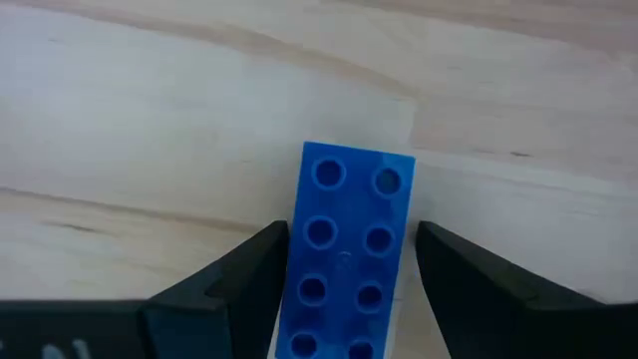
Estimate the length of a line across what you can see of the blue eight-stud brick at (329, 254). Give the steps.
True size ≈ 3.1 cm
Edges: (289, 249), (399, 264)
Size in the image = sqrt((399 - 289)^2 + (264 - 249)^2) = 111 px
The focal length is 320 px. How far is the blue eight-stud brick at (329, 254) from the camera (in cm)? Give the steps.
Distance from the camera = focal length * true size / size in the image = 320 * 3.1 / 111 = 8.9 cm
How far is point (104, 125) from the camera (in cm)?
10.6
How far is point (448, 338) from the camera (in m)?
0.085
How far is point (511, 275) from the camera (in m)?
0.068
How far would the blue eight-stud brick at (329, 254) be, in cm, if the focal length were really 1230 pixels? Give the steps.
Distance from the camera = focal length * true size / size in the image = 1230 * 3.1 / 111 = 34.4 cm
